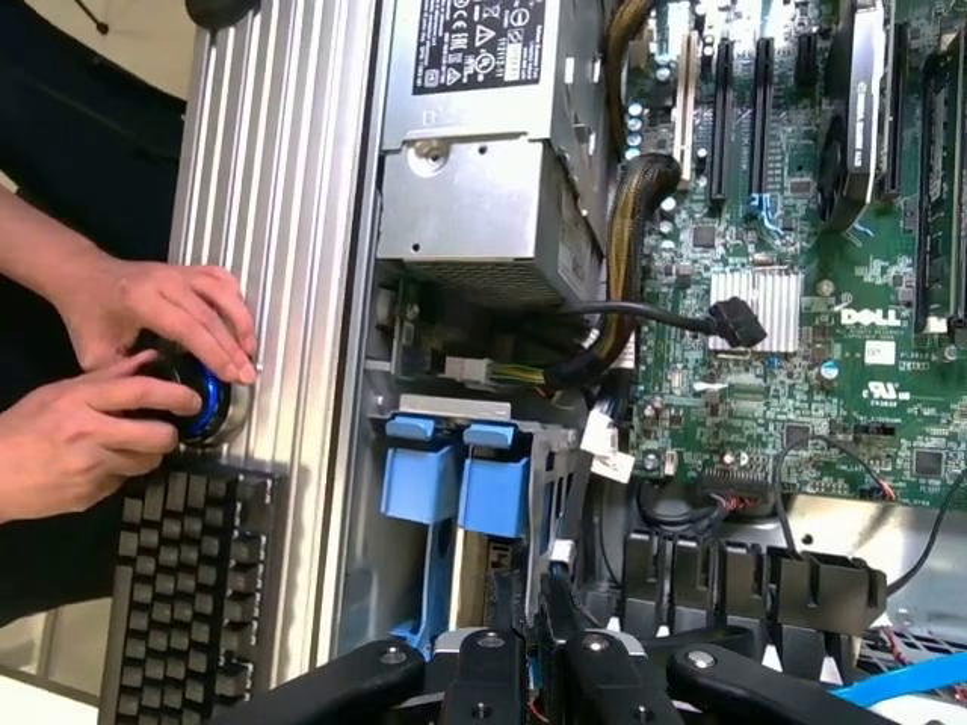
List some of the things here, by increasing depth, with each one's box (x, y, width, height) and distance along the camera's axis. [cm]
blue cable: [833, 652, 134, 56]; 18.5 cm
blue plastic drive bracket: [459, 458, 70, 80]; 21.7 cm
silver power supply: [379, 0, 231, 308]; 21.8 cm
blue plastic drive bracket: [381, 446, 78, 78]; 22.5 cm
black cable connector: [709, 298, 59, 51]; 26.9 cm
green motherboard: [627, 0, 340, 506]; 30.5 cm
silver heat sink: [709, 270, 93, 83]; 31.0 cm
blue cable: [748, 193, 38, 46]; 31.3 cm
black keyboard: [98, 467, 180, 258]; 40.7 cm

